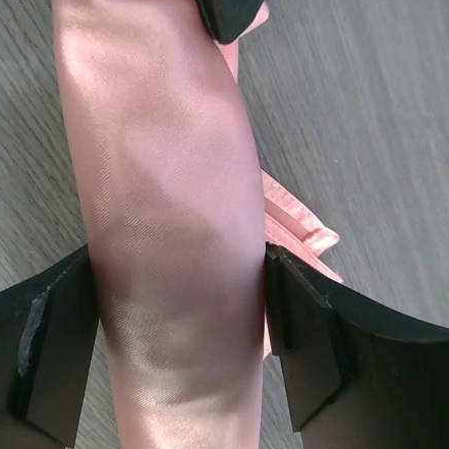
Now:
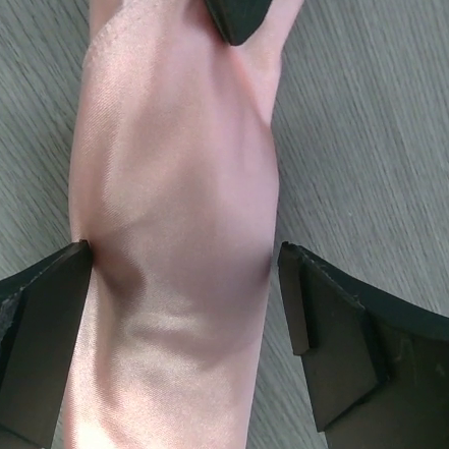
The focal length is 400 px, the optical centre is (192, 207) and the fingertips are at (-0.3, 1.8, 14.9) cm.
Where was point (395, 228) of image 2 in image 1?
[378, 175]
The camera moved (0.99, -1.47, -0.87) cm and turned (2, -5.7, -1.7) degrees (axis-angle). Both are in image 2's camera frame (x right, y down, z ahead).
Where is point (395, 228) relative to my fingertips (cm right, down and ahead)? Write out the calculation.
In image 1: (378, 175)
Lens distortion: small
Without the rotation = (378, 175) rotated by (-2, 5.7, 1.7) degrees = (429, 194)
Disparity in x = 429 - 395 = 34 px
Pixels from centre = 429 - 192 = 237 px
Depth = (focal length · move right - pixels from centre · move ahead) / disparity = (400 · 0.99 - 237 · (-0.87)) / 34 = (396 - (-206.19)) / 34 = 602.19 / 34 = 17.7 cm
Right of the camera = (x - centre x) · depth / focal length = (395 - 192) · 17.7 / 400 = 9.0 cm
Down from the camera = (y - centre y) · depth / focal length = (228 - 207) · 17.7 / 400 = 0.9 cm
Offset = (right, down, depth) - fingertips = (9.0, 0.9, 17.7) - (-0.3, 1.8, 14.9) = (9.3, -0.9, 2.8) cm
If I closed now, would that point be between the fingertips? no
